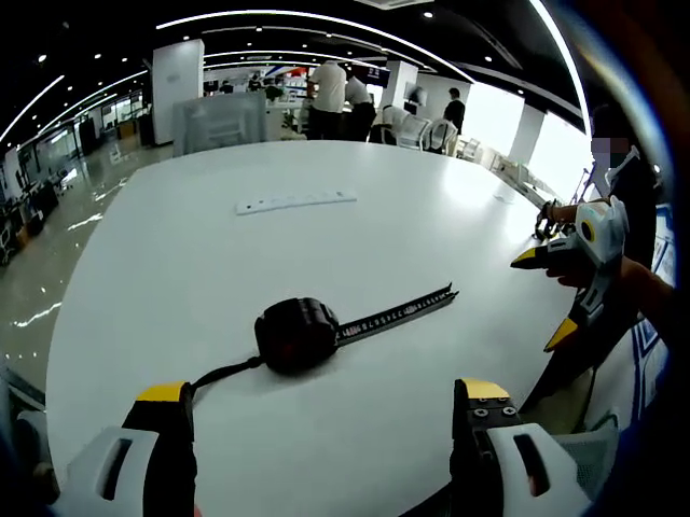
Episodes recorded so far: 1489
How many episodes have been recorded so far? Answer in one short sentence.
So far, 1489 episodes have been recorded.
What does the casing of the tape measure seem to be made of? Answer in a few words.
Dark plastic, it seems.
Guess how far the spot at pixel [291, 248] is from the lens. Answer in a sentence.
Looking through the camera, the spot at pixel [291, 248] is about 382 mm away.
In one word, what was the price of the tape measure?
Unknown
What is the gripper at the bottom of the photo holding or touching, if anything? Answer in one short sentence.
The gripper isn't holding anything; its jaws are open and empty.
How far away does the spot at pixel [298, 335] sit from the point where this was shot? Answer in a sentence.
In this image, the depth of the spot at pixel [298, 335] is roughly 204 mm.
